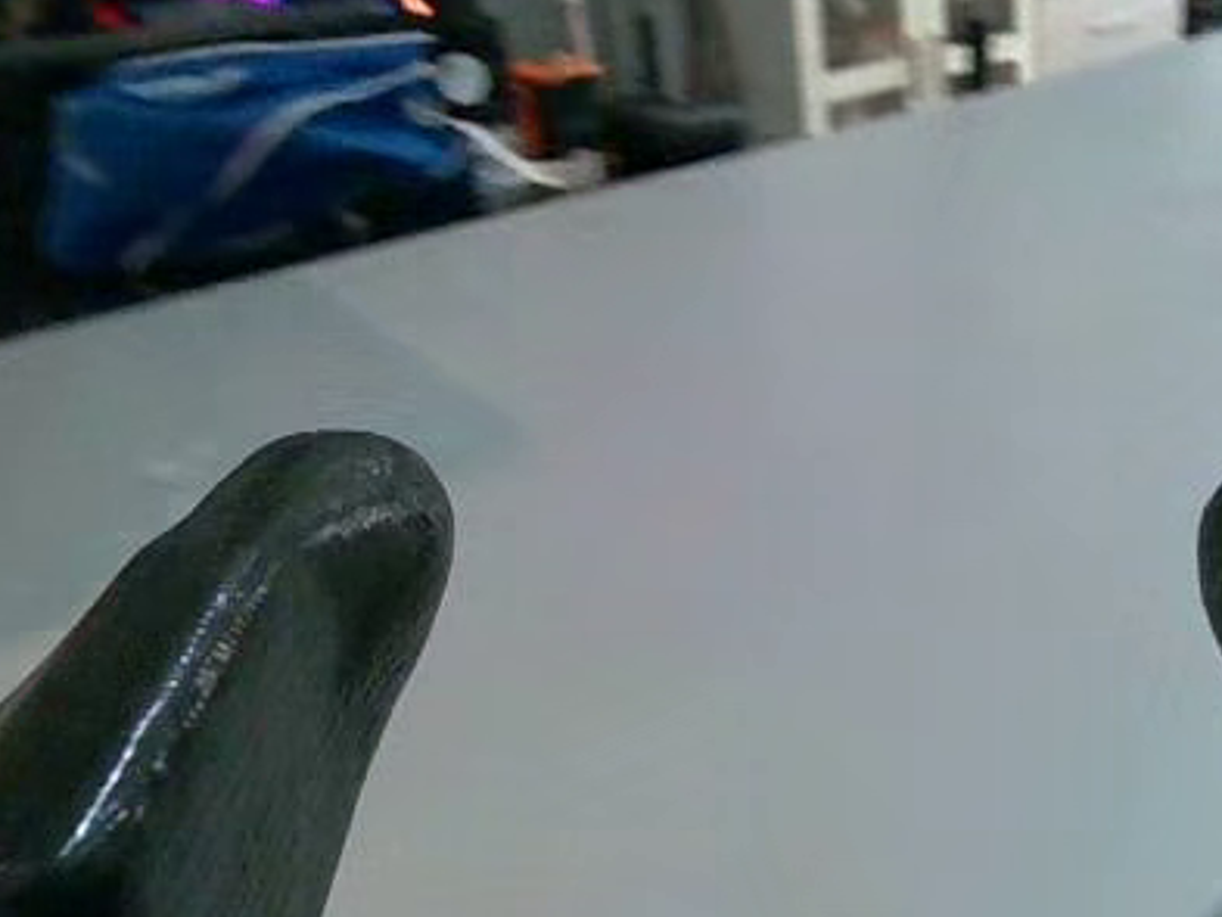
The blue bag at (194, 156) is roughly fourteen centimetres across.
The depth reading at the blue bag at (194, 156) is eighty-six centimetres.
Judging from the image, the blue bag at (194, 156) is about twenty-seven centimetres long.
